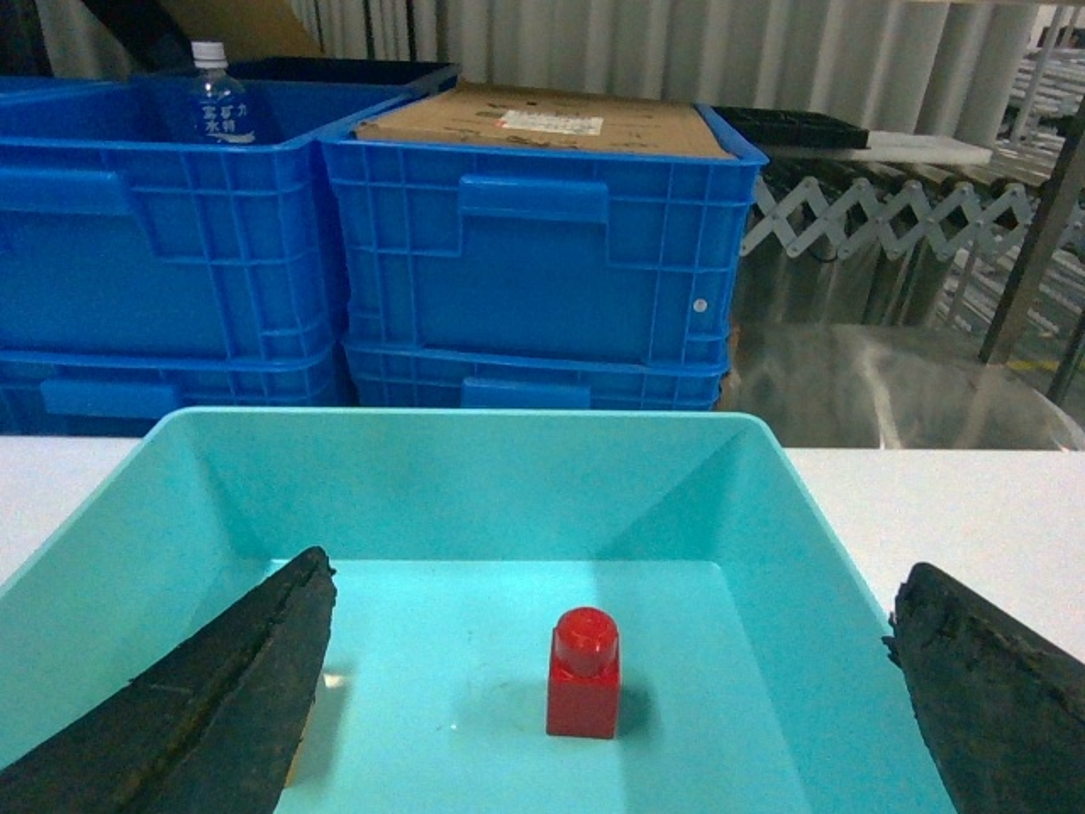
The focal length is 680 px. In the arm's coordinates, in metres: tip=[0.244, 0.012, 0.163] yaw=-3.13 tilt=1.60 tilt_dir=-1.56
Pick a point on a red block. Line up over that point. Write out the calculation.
Red block: pixel (584, 675)
Where the gripper would land: below the image
Gap right in the image ~ 0.007 m
Gap up in the image ~ 0.121 m
Image right, in the arm's axes = (cos(yaw), sin(yaw)) = (cos(-3.13), sin(-3.13)) = (-1.000, -0.012)
Image up, in the arm's axes = (-sin(yaw), cos(yaw)) = (0.012, -1.000)
Move = gap right * image right + gap up * image up = 0.007 * (-1.000, -0.012) + 0.121 * (0.012, -1.000) = (-0.006, -0.121) m
New position = tip + move = (0.244, 0.012) + (-0.006, -0.121) = (0.238, -0.109) m
Distance to move = sqrt((-0.006)**2 + (-0.121)**2) = 0.121 m
Already lined up (within 0.02 m)? 0.121 >= 0.02, so no
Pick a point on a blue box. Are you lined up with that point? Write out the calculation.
Blue box: pixel (475, 484)
Where the gripper would land: below the image
Gap right in the image ~ -0.050 m
Gap up in the image ~ 0.239 m
Image right, in the arm's axes = (cos(yaw), sin(yaw)) = (cos(-3.13), sin(-3.13)) = (-1.000, -0.012)
Image up, in the arm's axes = (-sin(yaw), cos(yaw)) = (0.012, -1.000)
Move = gap right * image right + gap up * image up = -0.050 * (-1.000, -0.012) + 0.239 * (0.012, -1.000) = (0.053, -0.238) m
New position = tip + move = (0.244, 0.012) + (0.053, -0.238) = (0.297, -0.226) m
Distance to move = sqrt(0.053**2 + (-0.238)**2) = 0.244 m
Lined up (within 0.02 m)? 0.244 >= 0.02, so no
